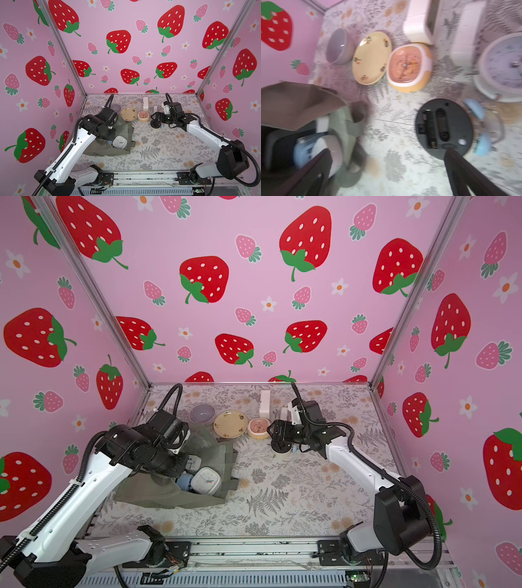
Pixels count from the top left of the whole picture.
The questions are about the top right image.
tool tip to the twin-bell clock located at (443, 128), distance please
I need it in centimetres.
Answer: 11.8 cm
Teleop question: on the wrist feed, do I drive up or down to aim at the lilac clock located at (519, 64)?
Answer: Up
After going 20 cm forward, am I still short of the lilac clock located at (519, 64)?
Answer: No
